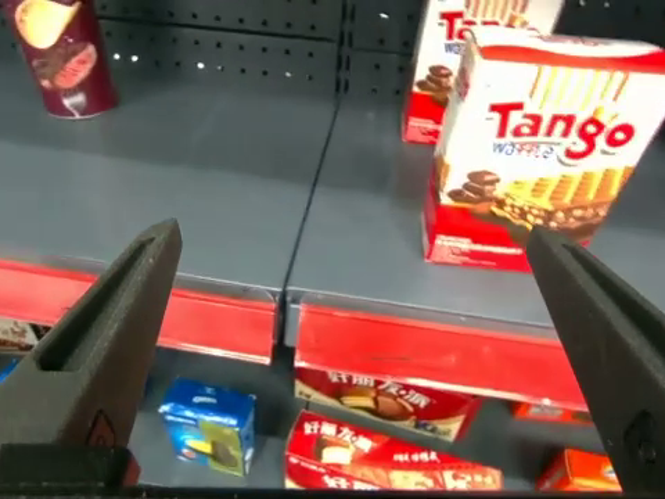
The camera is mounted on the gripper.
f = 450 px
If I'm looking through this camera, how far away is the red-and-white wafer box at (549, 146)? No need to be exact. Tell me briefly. The camera is separated from the red-and-white wafer box at (549, 146) by 9 inches.
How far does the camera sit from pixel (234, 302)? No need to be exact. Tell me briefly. Looking through the camera, pixel (234, 302) is about 11 inches away.
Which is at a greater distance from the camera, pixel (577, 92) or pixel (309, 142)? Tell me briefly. Out of pixel (577, 92) and pixel (309, 142), the one further from the camera is pixel (309, 142).
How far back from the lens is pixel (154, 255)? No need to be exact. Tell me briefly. The depth of pixel (154, 255) is 4 inches.
